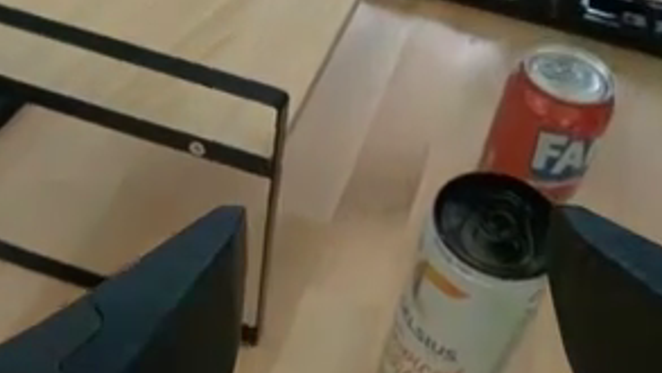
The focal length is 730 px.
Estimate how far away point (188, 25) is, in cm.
37.7
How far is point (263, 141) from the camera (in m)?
0.322
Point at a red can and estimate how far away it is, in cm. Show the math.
Location: (554, 109)
Edge pixels: (502, 97), (597, 139)
Size in pixels = √((597 - 502)² + (139 - 97)²) = 104 px
Real size ≈ 6.0 cm
Depth = focal length × real size / size in pixels = 730 × 6.0 / 104 = 42.1 cm
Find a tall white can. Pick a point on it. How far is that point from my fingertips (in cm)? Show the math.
Where the fingertips would meet: at (395, 235), depth ≈ 11.0 cm
Tall white can: at (473, 290), depth ≈ 27.7 cm
Ahead = object depth - fingertip depth = 27.7 - 11.0 = 16.7 cm
Right of the fingertips ≈ 4.5 cm
Down from the fingertips ≈ 5.0 cm
Total distance = √(ahead² + right² + down²) = √(16.7² + 4.5² + 5.0²) = 18.0 cm
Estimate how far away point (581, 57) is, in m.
0.442
